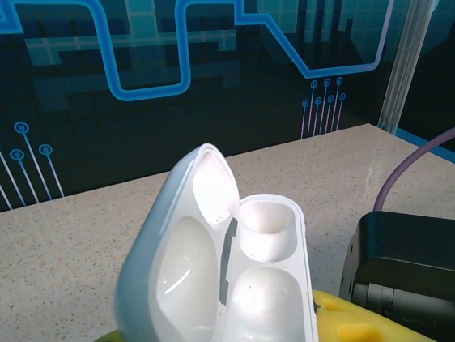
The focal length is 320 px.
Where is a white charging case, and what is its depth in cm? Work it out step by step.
Location: (206, 295)
Opposite edges: (139, 231), (315, 319)
Apparent span = sqrt((315 - 139)**2 + (319 - 231)**2) = 197 px
Physical span ~ 3.9 cm
Distance = focal length * physical span / apparent span = 320 * 3.9 / 197 = 6.3 cm
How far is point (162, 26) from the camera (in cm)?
48.3
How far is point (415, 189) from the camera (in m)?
0.586
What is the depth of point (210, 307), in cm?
6.4
